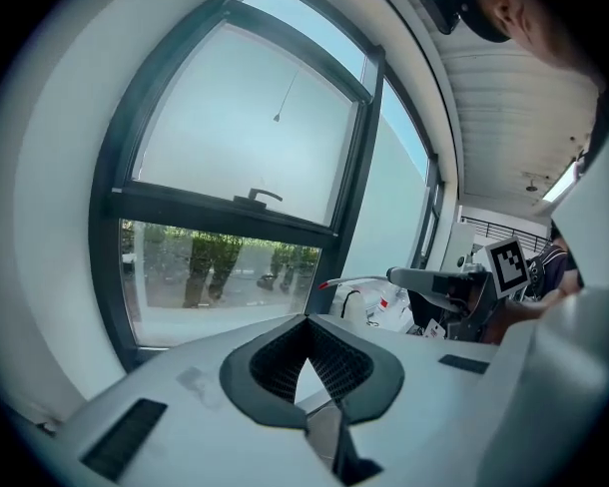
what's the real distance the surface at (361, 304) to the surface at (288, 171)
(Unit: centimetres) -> Roughly 84.2 cm in a straight line.
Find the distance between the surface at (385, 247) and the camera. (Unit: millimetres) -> I'd say 1253 mm.
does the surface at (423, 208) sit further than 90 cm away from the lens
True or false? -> true
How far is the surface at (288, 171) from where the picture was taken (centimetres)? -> 57.8 cm, roughly.
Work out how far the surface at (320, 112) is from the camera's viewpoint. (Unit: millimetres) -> 575 mm or so.
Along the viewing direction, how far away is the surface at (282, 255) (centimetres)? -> It's roughly 71.7 cm from the lens.
